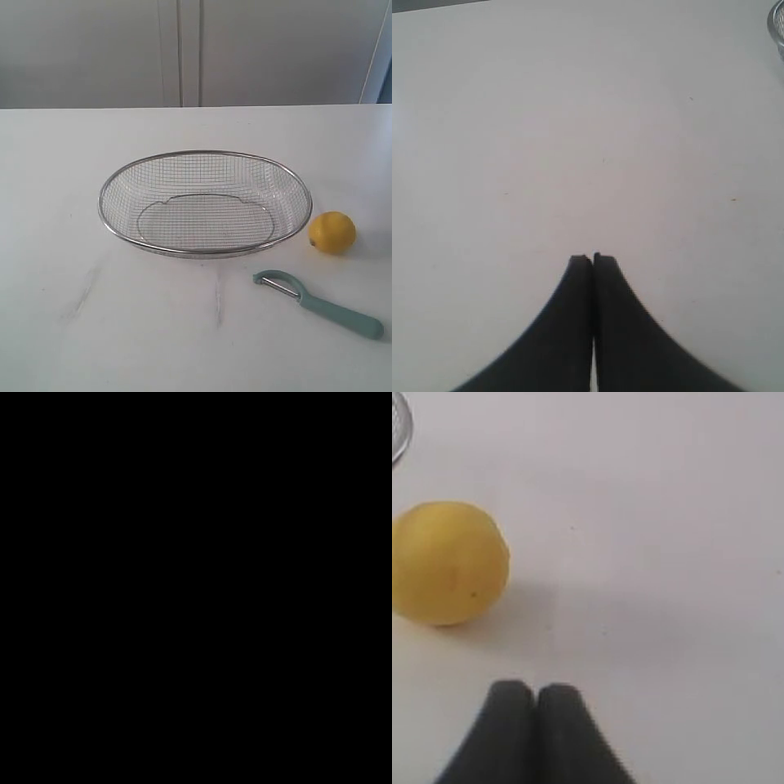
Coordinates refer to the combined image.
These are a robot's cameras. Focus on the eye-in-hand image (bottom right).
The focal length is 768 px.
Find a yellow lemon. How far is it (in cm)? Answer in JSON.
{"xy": [441, 561], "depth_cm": 34.0}
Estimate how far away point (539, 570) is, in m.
0.41
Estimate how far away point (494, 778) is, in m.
0.09
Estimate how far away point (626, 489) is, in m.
0.49
